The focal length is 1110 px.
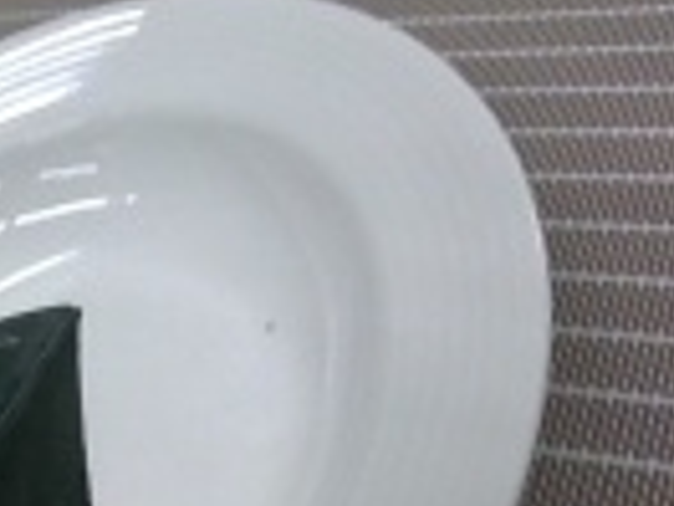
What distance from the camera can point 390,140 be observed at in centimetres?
20.5

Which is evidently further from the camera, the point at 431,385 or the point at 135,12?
the point at 135,12

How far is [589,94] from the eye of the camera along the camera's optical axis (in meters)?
0.244

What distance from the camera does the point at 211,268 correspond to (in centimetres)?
23.3

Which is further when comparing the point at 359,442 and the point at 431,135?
the point at 431,135

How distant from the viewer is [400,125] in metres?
0.205

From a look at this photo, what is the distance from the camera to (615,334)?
0.665 feet

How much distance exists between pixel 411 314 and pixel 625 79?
9.5 cm

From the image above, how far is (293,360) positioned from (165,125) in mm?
65

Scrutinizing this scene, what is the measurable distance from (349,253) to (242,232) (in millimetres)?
37

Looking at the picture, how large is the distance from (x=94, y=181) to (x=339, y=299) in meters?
0.077

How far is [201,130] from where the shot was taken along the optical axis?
23.7 cm

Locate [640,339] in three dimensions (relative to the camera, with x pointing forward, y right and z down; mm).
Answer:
(200, 55, 16)

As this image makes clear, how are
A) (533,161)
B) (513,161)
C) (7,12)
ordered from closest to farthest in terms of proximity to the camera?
(513,161), (533,161), (7,12)

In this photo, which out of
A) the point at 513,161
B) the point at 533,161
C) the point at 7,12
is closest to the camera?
the point at 513,161

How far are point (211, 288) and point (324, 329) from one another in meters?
0.035

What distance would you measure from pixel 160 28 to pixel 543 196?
0.306 ft

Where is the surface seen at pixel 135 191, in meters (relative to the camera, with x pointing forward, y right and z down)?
(0.247, -0.045, -0.013)

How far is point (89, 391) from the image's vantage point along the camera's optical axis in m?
0.230

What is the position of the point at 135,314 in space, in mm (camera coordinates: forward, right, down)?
(237, -43, 13)

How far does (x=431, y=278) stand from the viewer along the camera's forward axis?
7.12 inches

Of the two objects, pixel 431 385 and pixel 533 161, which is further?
pixel 533 161

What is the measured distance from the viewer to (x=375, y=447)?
0.167m
